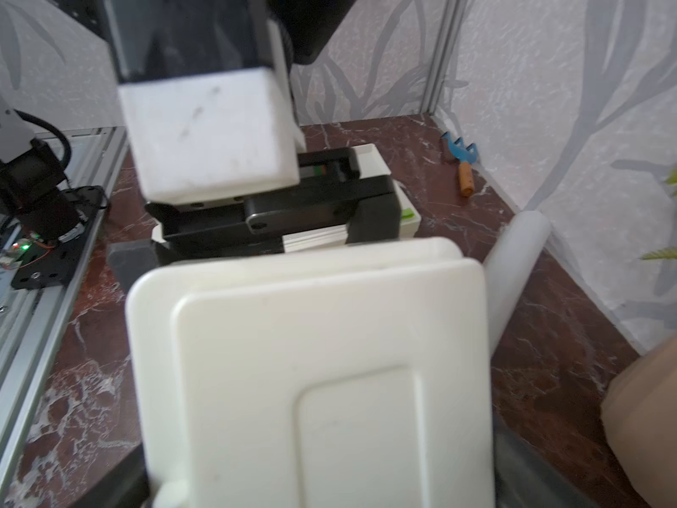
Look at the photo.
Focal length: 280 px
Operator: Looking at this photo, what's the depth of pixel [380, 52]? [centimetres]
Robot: 67.3
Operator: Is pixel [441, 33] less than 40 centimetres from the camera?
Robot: No.
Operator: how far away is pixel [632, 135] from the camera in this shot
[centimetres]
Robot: 38.4
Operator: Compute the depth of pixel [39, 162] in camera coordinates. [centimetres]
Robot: 36.3
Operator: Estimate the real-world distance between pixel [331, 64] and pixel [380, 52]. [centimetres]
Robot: 11.9
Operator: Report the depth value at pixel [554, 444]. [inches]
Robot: 12.0
